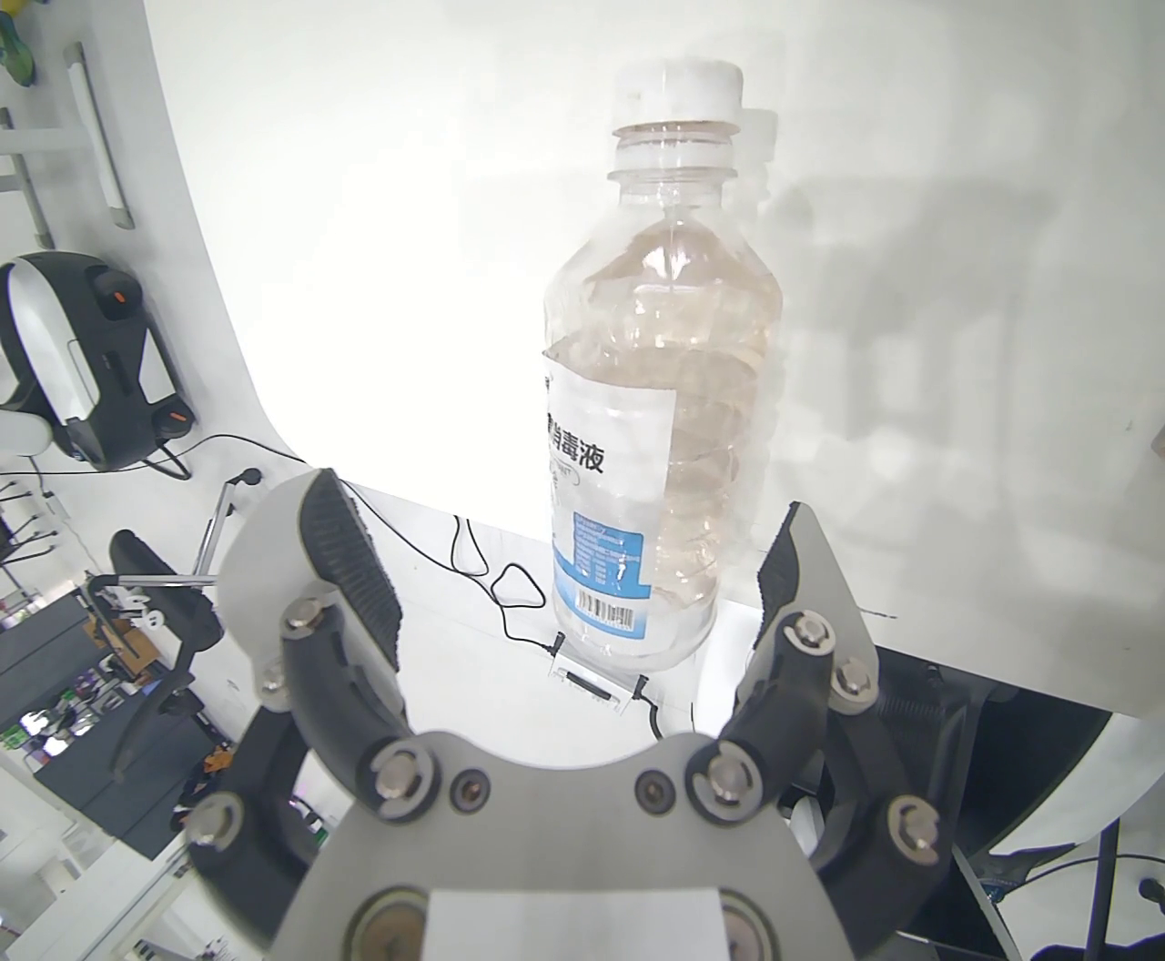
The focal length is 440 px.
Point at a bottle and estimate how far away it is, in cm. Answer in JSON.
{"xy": [661, 318], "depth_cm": 9.7}
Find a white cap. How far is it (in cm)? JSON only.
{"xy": [689, 88], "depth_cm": 7.9}
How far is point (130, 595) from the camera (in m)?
1.301
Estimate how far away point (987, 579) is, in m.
0.152
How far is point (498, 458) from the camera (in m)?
0.224
